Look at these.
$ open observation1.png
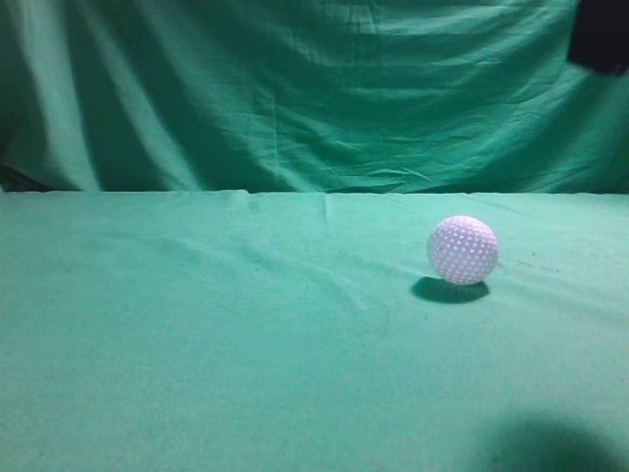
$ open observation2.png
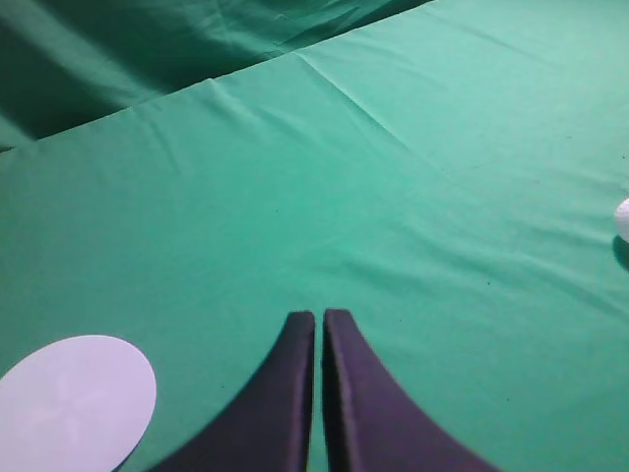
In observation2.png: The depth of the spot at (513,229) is 17.0in.
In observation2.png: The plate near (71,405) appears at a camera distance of 14.1in.
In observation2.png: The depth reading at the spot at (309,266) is 16.9in.
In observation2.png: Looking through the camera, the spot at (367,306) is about 15.5in away.
